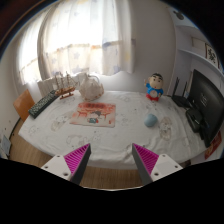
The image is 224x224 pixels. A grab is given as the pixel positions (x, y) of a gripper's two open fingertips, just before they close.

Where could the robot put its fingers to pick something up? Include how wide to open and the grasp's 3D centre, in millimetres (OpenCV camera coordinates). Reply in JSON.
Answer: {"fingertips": [[143, 118], [157, 124]], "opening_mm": 89, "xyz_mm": [216, 55, 462]}

